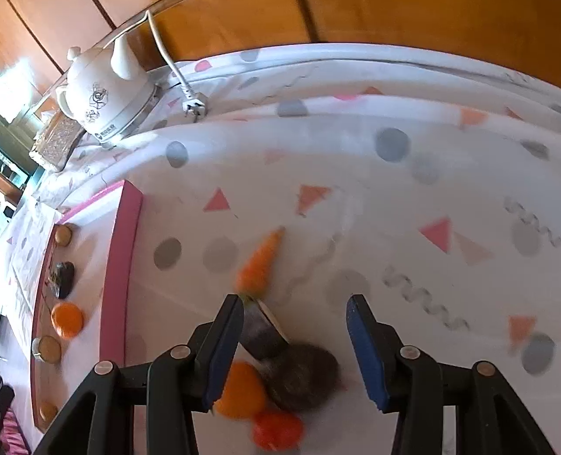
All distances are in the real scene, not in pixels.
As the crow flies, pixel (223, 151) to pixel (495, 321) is 276 millimetres.
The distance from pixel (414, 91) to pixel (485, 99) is 78 millimetres.
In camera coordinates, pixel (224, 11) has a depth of 282 millimetres.
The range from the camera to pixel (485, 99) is 188 millimetres.
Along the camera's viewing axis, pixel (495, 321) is 127 millimetres out.
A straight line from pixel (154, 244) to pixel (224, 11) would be 324 millimetres long.
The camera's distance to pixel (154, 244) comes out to 238 millimetres.
